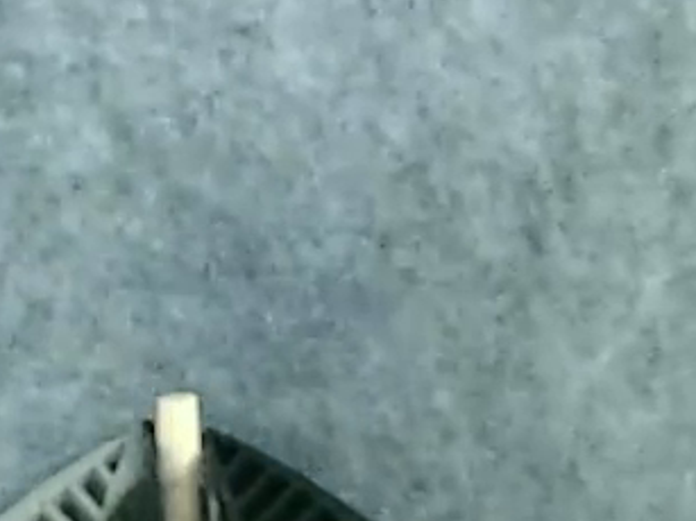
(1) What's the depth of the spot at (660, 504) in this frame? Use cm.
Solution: Depth: 14.3 centimeters.
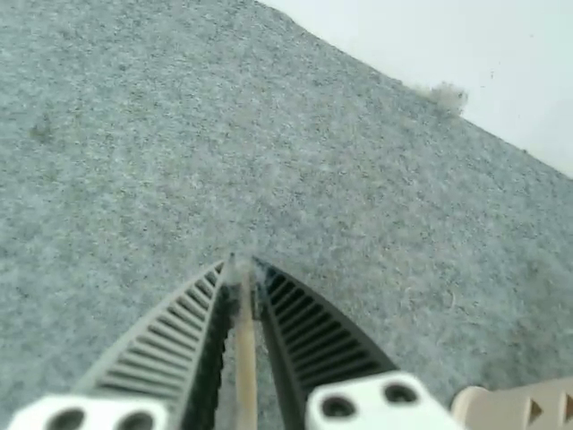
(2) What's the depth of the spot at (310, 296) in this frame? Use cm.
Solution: Depth: 10.8 centimeters.
